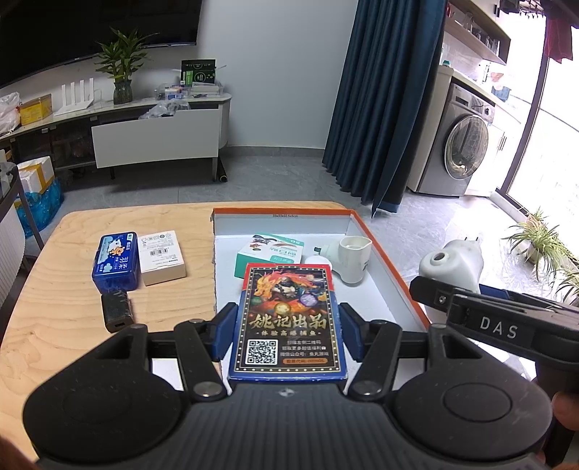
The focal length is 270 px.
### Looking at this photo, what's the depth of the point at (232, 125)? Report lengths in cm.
That's 156.4 cm.

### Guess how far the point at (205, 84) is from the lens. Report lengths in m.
Looks like 1.222 m.

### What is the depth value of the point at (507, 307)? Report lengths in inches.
The depth is 3.7 in.

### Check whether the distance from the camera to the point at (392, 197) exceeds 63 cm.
Yes.

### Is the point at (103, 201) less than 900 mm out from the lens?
No.

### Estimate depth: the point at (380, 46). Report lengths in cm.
About 100.9 cm from the camera.

